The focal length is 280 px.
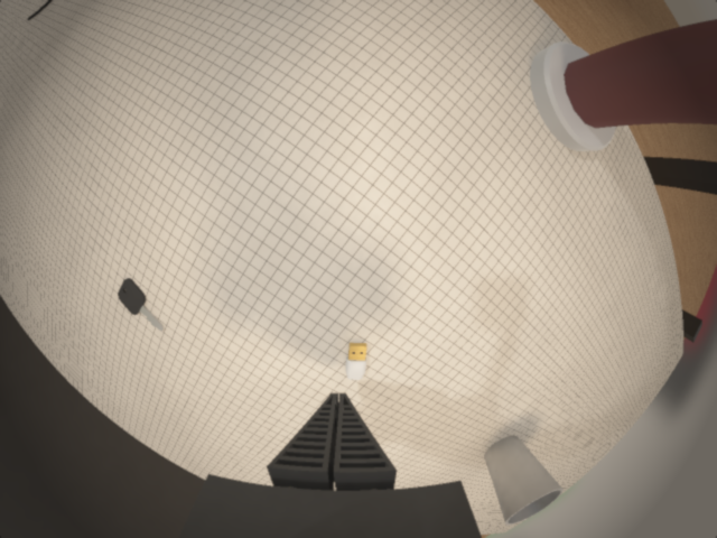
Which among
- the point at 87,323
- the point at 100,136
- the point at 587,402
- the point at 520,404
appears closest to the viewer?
the point at 100,136

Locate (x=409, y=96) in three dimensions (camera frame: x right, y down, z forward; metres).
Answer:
(0.031, -0.105, 0.146)

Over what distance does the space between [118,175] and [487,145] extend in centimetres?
26.1

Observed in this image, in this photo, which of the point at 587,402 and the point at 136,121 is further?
the point at 587,402

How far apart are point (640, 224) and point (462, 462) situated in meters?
0.330

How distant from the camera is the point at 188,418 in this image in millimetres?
205

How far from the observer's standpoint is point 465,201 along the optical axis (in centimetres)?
16.7

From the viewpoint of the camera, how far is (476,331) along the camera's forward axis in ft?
0.642

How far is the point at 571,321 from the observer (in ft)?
0.671

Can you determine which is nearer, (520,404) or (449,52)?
(449,52)

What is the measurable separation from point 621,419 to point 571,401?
26.2cm

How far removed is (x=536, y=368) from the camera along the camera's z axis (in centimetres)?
21.6

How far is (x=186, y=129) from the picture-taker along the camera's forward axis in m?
0.140

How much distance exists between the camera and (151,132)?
0.137 meters

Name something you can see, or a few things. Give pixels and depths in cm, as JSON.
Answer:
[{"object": "USB stick", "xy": [356, 361], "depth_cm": 18.6}, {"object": "cup", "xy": [519, 480], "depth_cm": 18.4}, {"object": "key", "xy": [136, 302], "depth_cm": 16.6}]

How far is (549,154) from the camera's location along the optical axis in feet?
0.526

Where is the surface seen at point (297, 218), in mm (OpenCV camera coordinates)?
(-37, -31, 163)

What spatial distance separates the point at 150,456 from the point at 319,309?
614 millimetres
